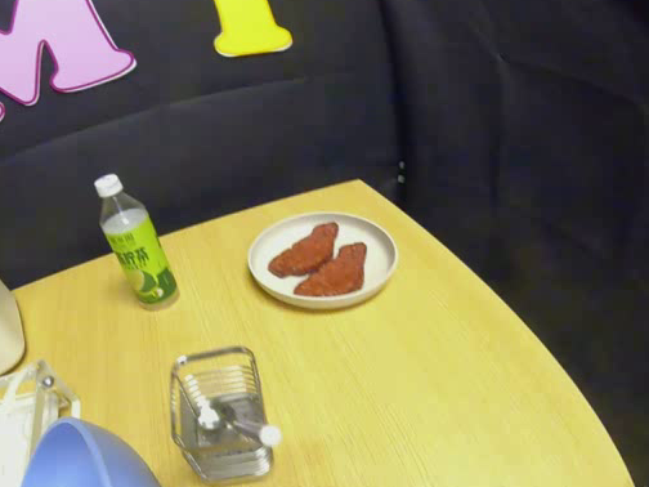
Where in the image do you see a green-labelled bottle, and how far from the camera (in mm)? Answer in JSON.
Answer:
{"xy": [135, 242], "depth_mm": 454}

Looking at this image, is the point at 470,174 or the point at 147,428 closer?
the point at 147,428

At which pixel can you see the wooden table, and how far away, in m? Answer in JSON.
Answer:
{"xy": [456, 437], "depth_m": 0.339}

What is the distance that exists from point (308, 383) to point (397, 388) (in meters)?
0.091

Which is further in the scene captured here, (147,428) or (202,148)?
(202,148)

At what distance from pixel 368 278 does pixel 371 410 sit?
0.204 meters

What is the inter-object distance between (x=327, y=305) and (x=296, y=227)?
0.596ft

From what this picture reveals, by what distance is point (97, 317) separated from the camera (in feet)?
1.668

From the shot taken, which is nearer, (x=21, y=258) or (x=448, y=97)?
(x=21, y=258)

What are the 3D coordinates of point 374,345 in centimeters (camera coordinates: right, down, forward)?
(5.7, 12.1, 44.3)

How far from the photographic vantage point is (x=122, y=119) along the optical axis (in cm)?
63.6

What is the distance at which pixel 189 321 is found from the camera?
490mm

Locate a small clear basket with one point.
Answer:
(220, 414)

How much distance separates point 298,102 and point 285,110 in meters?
0.035

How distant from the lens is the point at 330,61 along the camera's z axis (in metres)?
0.796

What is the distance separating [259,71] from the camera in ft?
2.393

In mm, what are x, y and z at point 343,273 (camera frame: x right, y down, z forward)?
(23, 42, 528)

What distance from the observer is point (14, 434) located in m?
0.321

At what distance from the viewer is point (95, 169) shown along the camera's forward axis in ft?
2.124

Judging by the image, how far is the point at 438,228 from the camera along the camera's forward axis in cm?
103.5
